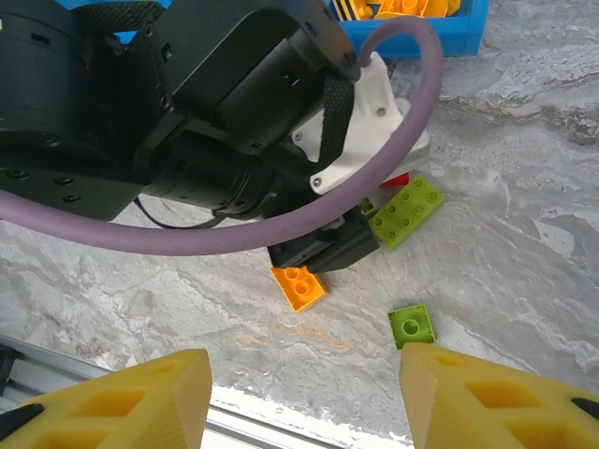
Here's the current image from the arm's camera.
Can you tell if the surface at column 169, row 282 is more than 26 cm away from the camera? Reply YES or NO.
YES
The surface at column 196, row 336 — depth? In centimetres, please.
Somewhere near 35.9 cm.
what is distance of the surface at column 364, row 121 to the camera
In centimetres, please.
The surface at column 364, row 121 sits about 22.1 cm away.
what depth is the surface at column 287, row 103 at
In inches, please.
Roughly 5.8 in from the viewpoint.
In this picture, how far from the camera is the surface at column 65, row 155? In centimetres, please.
Looks like 12.4 cm.
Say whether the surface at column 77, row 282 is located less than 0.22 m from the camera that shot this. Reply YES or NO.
NO
